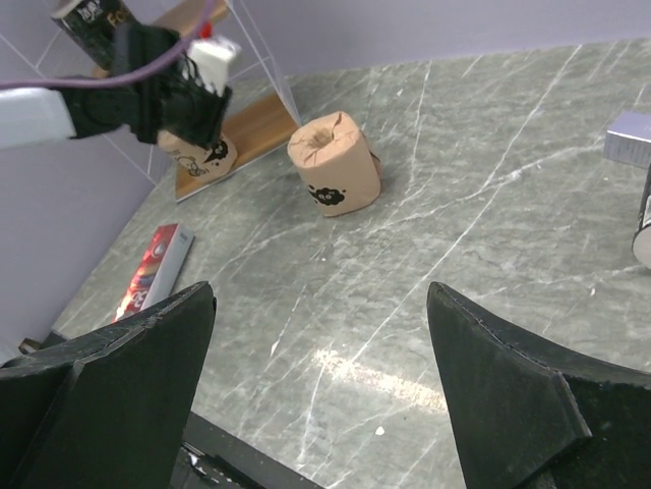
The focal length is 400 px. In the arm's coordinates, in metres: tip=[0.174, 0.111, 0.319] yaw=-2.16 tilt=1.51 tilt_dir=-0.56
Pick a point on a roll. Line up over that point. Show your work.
Roll: at (333, 158)
Where the gripper would land: (463, 440)
Error right in the image ≈ -0.092 m
Error up in the image ≈ 0.325 m
Image right, in the arm's axes = (cos(yaw), sin(yaw)) = (cos(-2.16), sin(-2.16)) = (-0.556, -0.831)
Image up, in the arm's axes = (-sin(yaw), cos(yaw)) = (0.831, -0.556)
Move = error right × image right + error up × image up = -0.092 × (-0.556, -0.831) + 0.325 × (0.831, -0.556) = (0.321, -0.104) m
New position = tip + move = (0.174, 0.111) + (0.321, -0.104) = (0.495, 0.007) m
Distance to move = √(0.321² + (-0.104)²) = 0.337 m
Lined up before the move (within 0.02 m)? 0.337 ≥ 0.02, so no
